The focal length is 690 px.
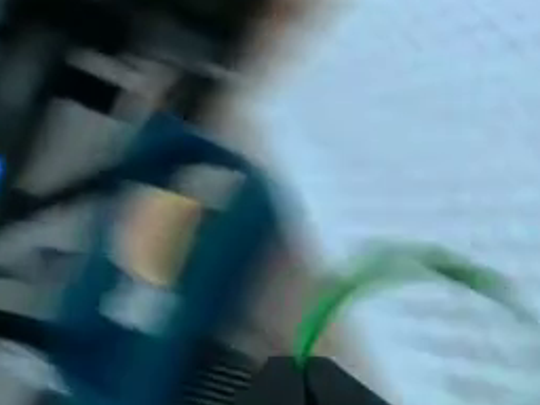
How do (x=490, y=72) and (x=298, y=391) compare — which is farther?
(x=490, y=72)

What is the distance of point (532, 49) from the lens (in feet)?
1.36

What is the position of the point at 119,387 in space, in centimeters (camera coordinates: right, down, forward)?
(-13.7, 16.7, 60.5)

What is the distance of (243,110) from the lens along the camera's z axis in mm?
622

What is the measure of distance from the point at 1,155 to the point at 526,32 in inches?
30.75

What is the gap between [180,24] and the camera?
658 millimetres

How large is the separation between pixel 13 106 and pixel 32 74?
0.05m

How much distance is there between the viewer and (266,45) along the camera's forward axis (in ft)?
2.06

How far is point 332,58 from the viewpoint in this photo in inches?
21.72

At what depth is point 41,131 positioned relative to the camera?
1023mm

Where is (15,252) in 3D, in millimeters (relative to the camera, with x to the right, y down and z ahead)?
(-271, 53, 716)

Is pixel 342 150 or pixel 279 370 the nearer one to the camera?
pixel 279 370

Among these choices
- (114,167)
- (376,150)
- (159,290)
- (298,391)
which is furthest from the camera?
(114,167)

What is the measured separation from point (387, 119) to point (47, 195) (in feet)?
1.03

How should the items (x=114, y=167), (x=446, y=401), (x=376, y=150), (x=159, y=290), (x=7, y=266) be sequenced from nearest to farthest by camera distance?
(x=446, y=401), (x=376, y=150), (x=159, y=290), (x=114, y=167), (x=7, y=266)

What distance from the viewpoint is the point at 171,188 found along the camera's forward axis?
0.61 m

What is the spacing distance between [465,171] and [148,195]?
0.856 feet

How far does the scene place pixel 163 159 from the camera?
63.0cm

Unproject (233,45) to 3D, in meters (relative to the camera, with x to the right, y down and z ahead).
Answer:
(-0.036, -0.147, 0.665)

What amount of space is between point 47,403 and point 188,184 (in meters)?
0.30

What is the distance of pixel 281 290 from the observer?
500 millimetres

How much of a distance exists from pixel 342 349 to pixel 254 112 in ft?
0.81

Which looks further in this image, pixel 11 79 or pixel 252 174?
pixel 11 79
